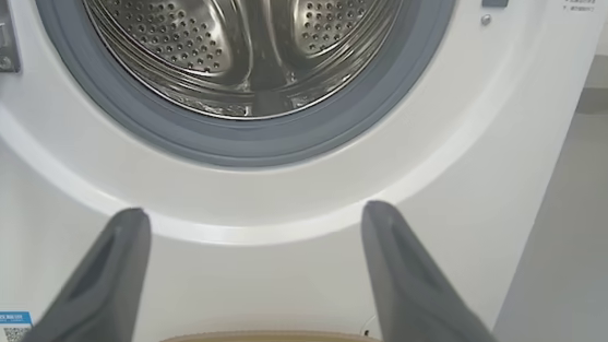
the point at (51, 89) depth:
16.4in
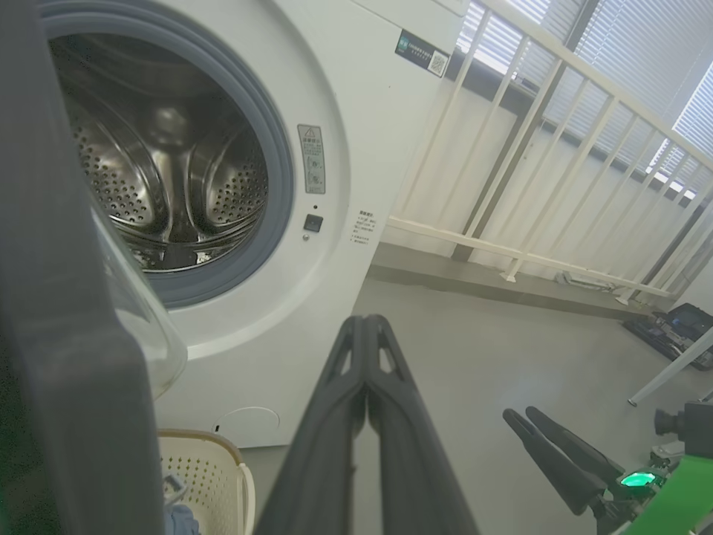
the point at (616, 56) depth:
51.1in
